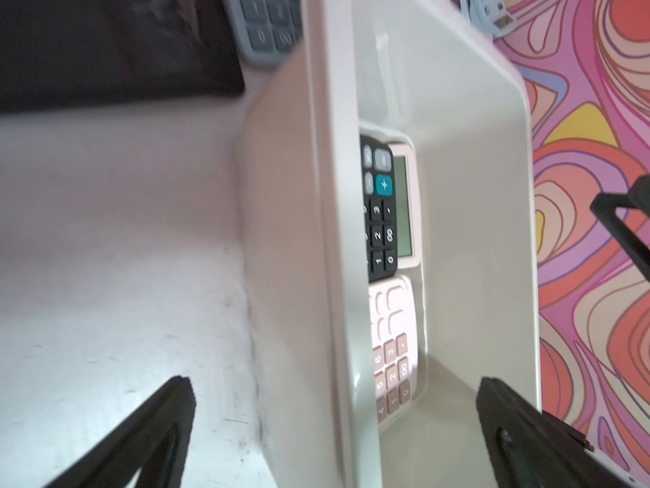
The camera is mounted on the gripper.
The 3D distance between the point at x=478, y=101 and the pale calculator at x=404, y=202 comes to 0.10 metres.
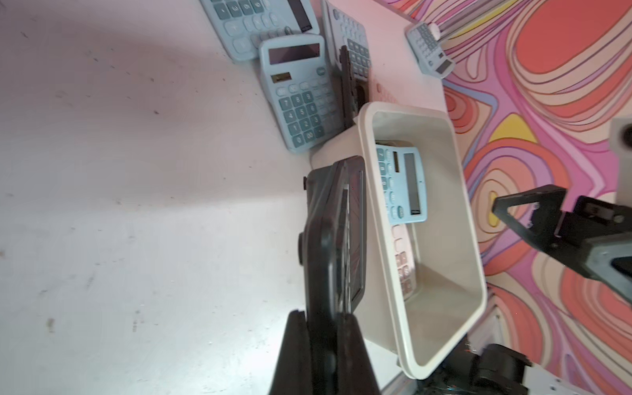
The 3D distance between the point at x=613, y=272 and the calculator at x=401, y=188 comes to 0.27 metres.
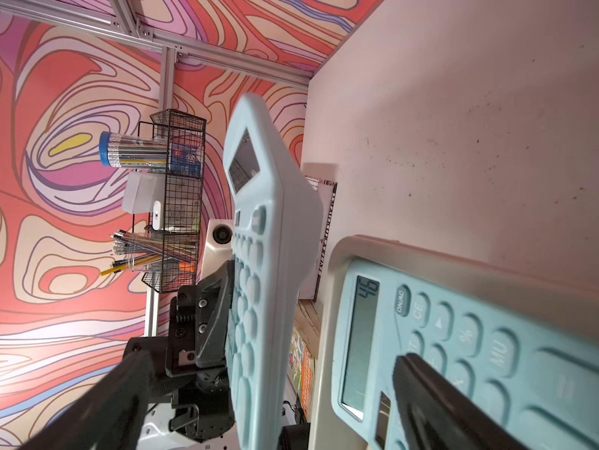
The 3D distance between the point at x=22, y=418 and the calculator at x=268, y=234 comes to 0.94 metres.
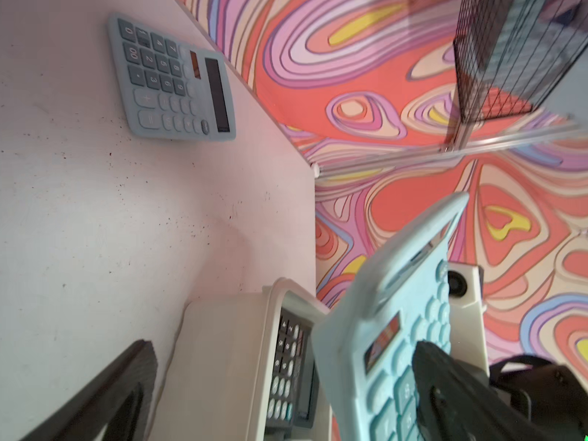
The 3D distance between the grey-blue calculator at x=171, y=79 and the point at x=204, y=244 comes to 0.20 metres.
